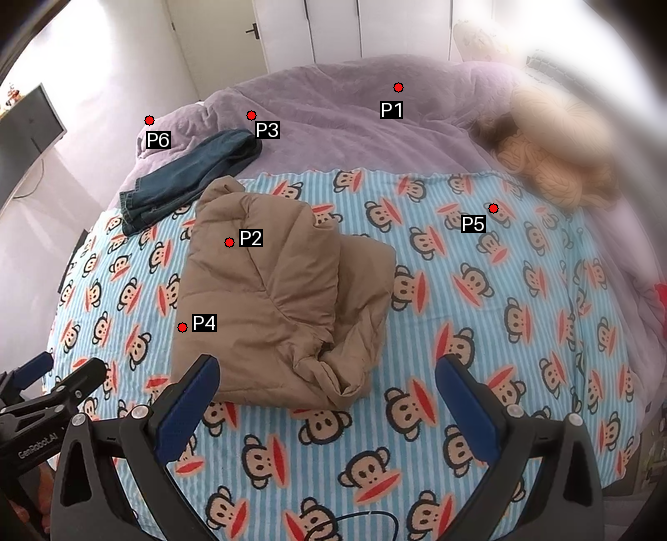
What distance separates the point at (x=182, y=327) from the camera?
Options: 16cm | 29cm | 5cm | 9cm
29cm
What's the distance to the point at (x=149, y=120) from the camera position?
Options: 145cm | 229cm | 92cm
145cm
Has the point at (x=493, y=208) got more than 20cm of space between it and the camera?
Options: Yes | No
Yes
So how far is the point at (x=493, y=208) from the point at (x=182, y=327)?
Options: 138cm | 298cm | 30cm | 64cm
64cm
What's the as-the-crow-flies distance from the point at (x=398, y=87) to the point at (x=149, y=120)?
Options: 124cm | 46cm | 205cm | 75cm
205cm
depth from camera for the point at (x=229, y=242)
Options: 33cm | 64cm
33cm
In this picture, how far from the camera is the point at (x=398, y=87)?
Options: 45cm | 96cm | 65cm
65cm
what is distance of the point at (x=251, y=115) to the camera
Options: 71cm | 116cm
71cm
